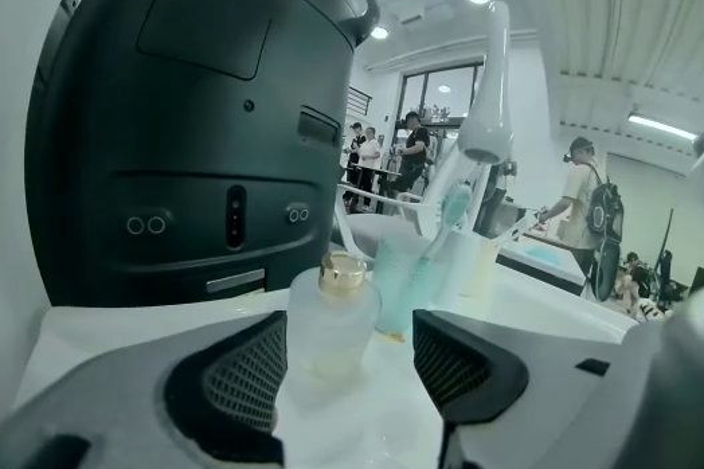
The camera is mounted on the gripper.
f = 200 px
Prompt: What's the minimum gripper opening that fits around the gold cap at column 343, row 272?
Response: Best guess: 2.9cm.

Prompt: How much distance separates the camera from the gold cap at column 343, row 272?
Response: Roughly 12.4cm.

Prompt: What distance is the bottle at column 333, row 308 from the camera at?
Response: About 11.9cm.

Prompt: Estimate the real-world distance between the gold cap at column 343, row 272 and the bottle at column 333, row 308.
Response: Estimated: 2.4cm.

